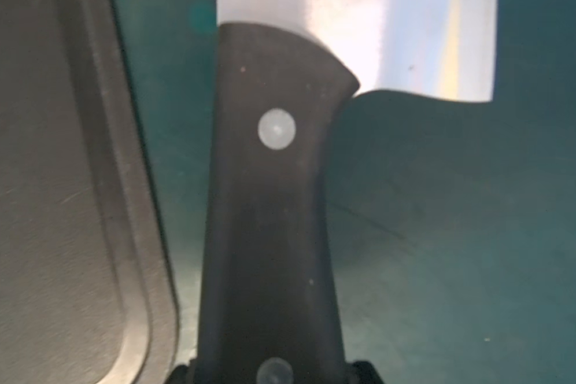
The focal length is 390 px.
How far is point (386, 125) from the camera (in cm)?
15.3
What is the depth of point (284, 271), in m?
0.083
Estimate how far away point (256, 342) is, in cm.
8.1
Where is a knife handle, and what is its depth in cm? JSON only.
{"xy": [269, 366], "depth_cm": 8.0}
